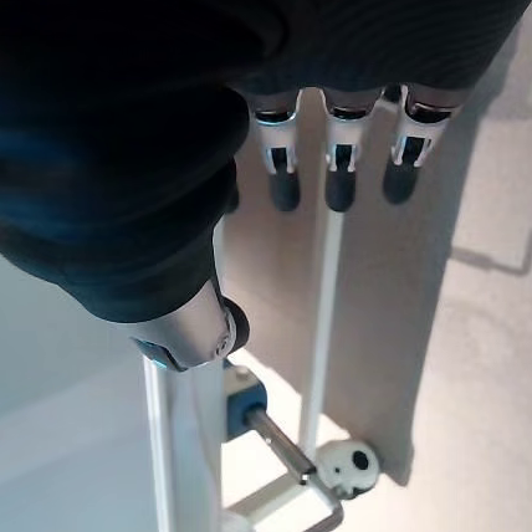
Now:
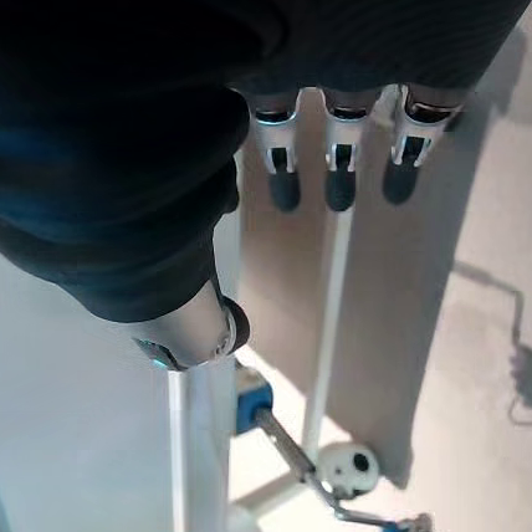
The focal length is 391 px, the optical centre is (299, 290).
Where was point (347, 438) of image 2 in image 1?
[345, 436]
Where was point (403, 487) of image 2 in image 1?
[404, 484]
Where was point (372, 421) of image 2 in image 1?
[370, 418]
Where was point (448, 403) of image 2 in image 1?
[449, 396]
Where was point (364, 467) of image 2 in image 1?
[364, 466]
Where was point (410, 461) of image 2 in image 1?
[412, 457]
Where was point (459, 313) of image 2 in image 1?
[458, 304]
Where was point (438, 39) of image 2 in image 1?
on the gripper
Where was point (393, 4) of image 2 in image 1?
on the gripper
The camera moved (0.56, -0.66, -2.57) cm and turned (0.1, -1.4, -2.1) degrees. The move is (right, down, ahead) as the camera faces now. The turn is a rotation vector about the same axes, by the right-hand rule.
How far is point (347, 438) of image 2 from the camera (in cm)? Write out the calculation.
In image 1: (345, 436)
Lens distortion: small
Without the rotation = (345, 436) rotated by (-0.1, 1.4, 2.1) degrees = (349, 439)
Disparity in x = 349 - 347 = 2 px, too small to triangulate
Estimated depth ~ 100.4 cm
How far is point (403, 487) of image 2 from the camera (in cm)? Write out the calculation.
In image 1: (404, 484)
Lens distortion: small
Without the rotation = (404, 484) rotated by (-0.1, 1.4, 2.1) degrees = (407, 490)
Disparity in x = 407 - 403 = 4 px, too small to triangulate
Estimated depth ~ 87.0 cm
